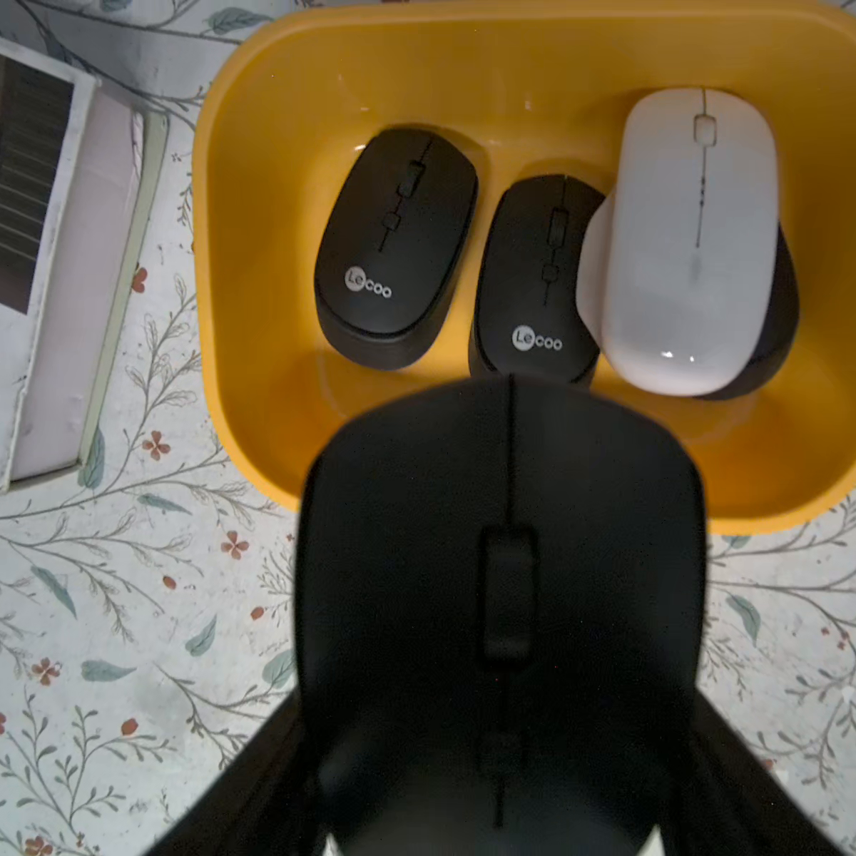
(1) Can you tell how far the shallow mustard-yellow plastic storage box is from the camera?
Solution: The depth is 18.7 cm.
(2) What is the distance between the camera and the black Lecoo-marked mouse at (394,252)?
Solution: I'd say 19.9 cm.
(3) teleop here, will the black Lecoo-marked mouse at (394,252) fit between the pads at 9 cm open? Answer yes or no.
Solution: Yes.
(4) For a two-finger grasp, how wide is the glossy white mouse at (689,245)?
Solution: Close to 5.8 cm.
(5) Guess how far the glossy white mouse at (689,245) is from the lens.
Solution: The glossy white mouse at (689,245) sits about 16.8 cm away.
